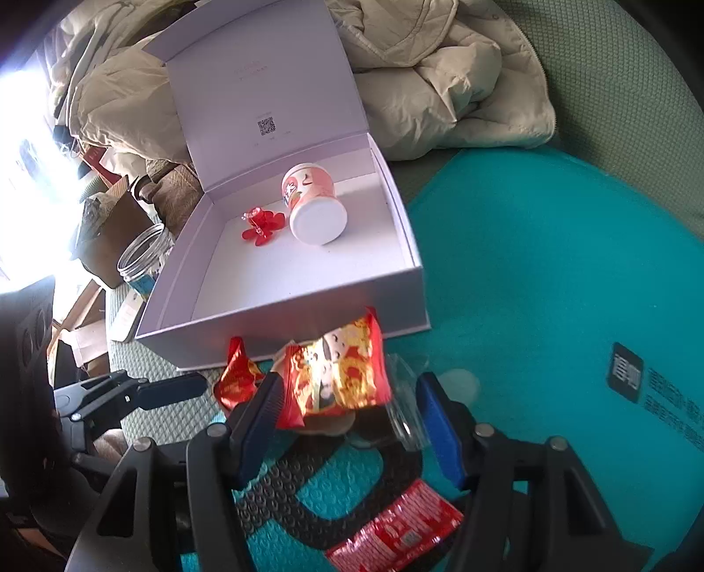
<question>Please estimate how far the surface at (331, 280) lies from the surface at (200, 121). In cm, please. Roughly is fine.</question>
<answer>27 cm</answer>
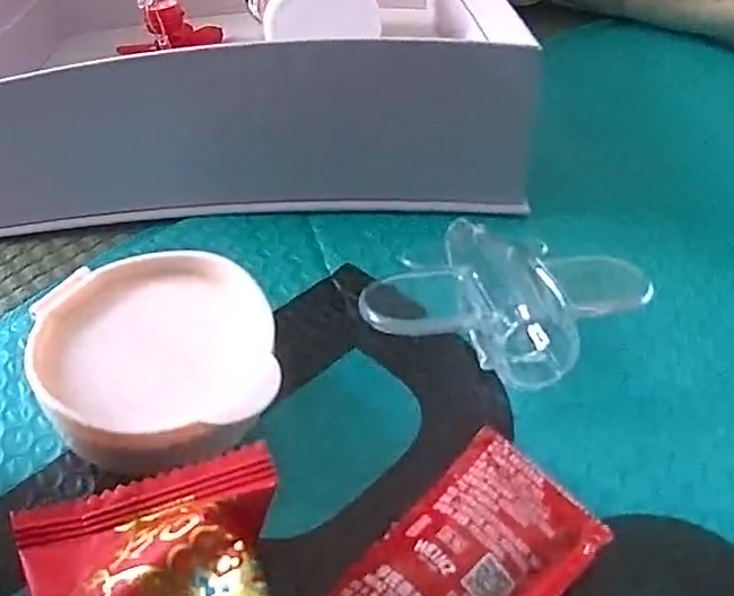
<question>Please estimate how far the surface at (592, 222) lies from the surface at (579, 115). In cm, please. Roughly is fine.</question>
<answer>8 cm</answer>
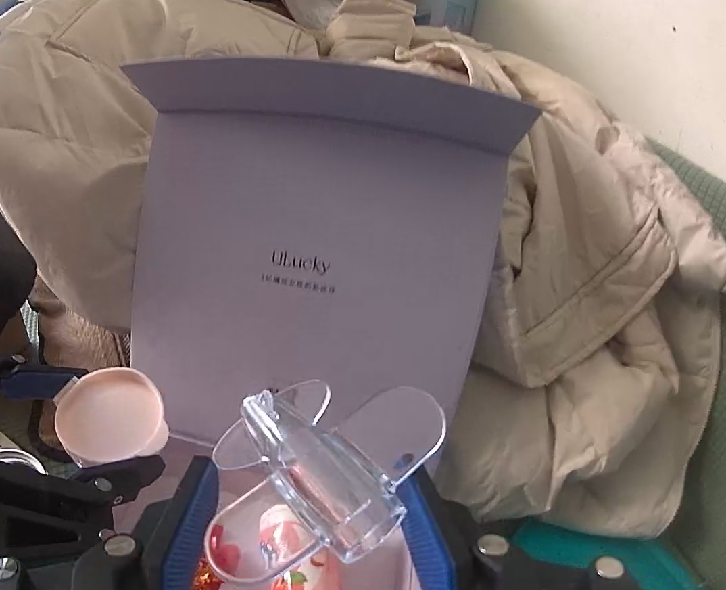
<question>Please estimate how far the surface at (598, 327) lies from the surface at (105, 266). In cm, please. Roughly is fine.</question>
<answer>37 cm</answer>
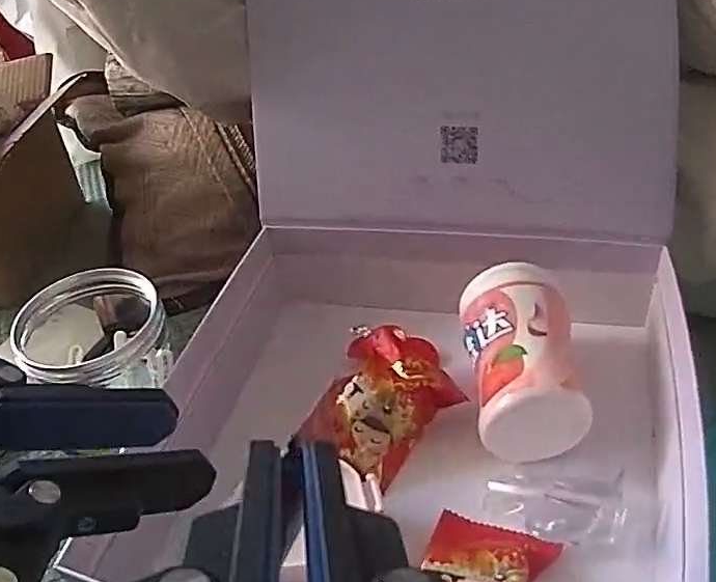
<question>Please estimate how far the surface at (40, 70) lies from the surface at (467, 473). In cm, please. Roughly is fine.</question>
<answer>45 cm</answer>
